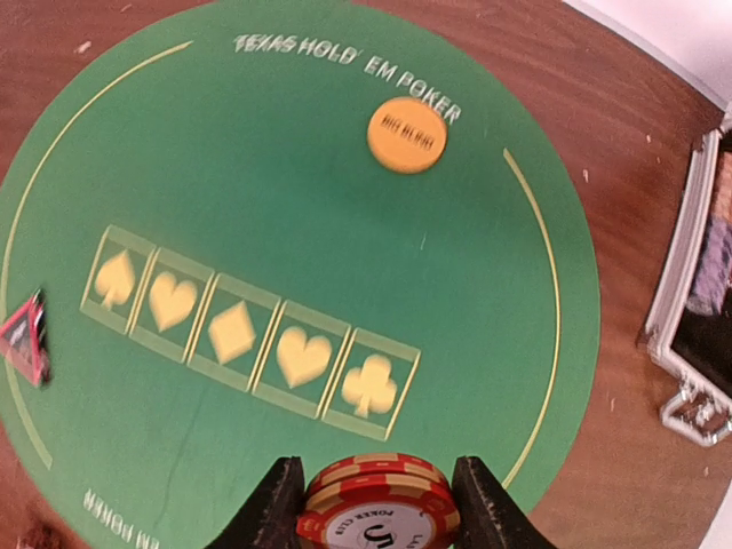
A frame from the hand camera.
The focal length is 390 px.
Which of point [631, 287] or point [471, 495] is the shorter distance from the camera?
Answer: Point [471, 495] is nearer the lens.
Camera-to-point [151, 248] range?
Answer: It's about 22.0 cm away.
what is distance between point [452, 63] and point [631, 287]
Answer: Roughly 21.1 cm in a straight line.
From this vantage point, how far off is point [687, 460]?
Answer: It's about 25.0 cm away.
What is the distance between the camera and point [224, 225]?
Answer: Roughly 22.5 cm.
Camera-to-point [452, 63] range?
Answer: Depth: 24.1 cm.
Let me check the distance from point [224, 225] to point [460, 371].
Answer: Best guess: 17.1 cm.
